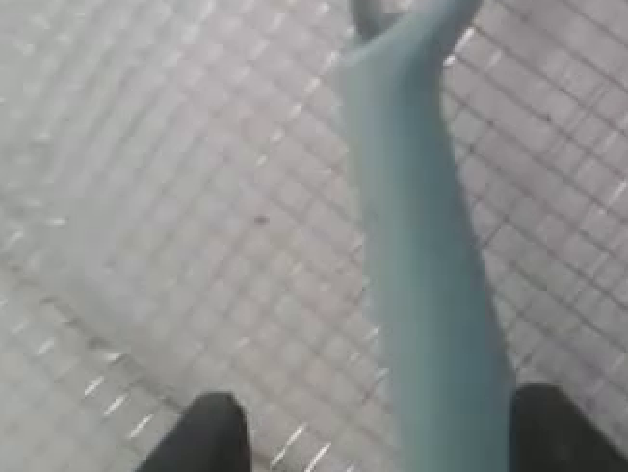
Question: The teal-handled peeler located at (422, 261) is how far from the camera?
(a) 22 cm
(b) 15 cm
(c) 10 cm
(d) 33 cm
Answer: (b) 15 cm

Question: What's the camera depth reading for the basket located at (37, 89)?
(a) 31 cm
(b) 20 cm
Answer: (b) 20 cm

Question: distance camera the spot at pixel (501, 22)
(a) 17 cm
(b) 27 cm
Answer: (a) 17 cm

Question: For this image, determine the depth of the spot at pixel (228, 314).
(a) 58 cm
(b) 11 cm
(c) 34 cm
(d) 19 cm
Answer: (d) 19 cm

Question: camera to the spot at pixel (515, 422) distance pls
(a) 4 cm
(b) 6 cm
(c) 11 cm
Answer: (c) 11 cm

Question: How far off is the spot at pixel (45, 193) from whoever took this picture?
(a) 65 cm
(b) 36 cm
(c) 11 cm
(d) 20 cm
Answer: (d) 20 cm

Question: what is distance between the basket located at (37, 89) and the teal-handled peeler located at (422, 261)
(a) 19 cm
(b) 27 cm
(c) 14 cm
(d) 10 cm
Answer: (d) 10 cm

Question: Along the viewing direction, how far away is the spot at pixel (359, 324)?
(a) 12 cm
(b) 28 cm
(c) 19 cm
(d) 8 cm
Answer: (c) 19 cm

